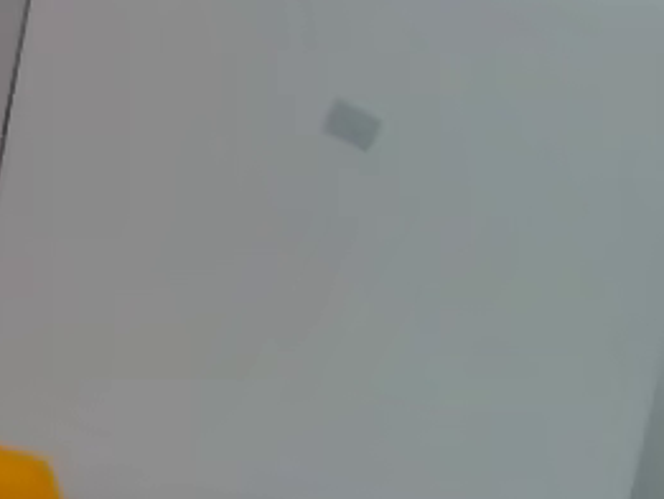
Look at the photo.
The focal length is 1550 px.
| measured depth of the point at <662, 467> | 94.6in |
| 3D dist the point at <319, 194> to the point at <662, 467> | 64.9in |
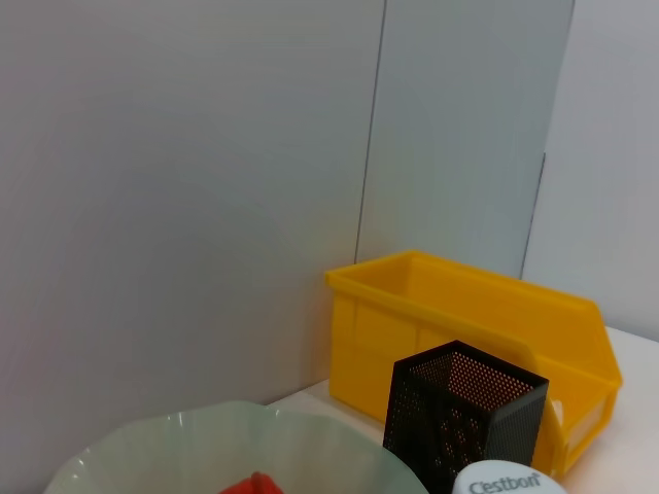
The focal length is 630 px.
| measured depth of the point at <438, 207> | 26.9in |
| 3D dist the point at <518, 367> to the point at <647, 262> | 19.6in |
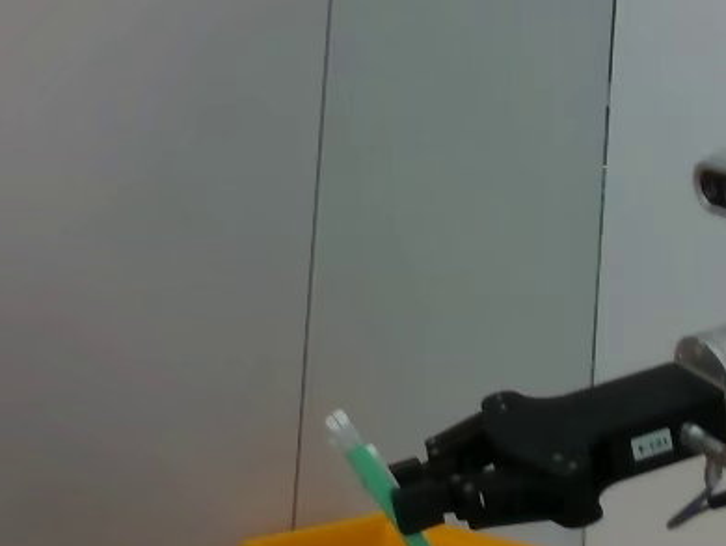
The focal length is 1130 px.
| measured depth of the point at <488, 109> | 34.0in |
| 3D dist the point at <313, 153> to the point at <488, 109> | 8.4in |
